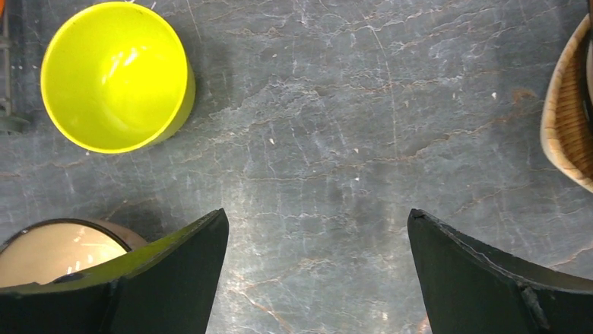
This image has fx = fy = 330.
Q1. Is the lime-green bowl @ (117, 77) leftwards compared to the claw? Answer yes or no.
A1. Yes

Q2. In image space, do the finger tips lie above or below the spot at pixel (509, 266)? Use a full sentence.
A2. In the camera image, the finger tips are above the spot at pixel (509, 266).

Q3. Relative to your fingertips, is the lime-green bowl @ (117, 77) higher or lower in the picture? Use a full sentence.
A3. In the picture, the lime-green bowl @ (117, 77) appears higher than the fingertips.

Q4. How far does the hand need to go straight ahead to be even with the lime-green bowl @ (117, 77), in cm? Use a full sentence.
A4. The approach depth from the fingertips to the lime-green bowl @ (117, 77) is about 16.4cm.

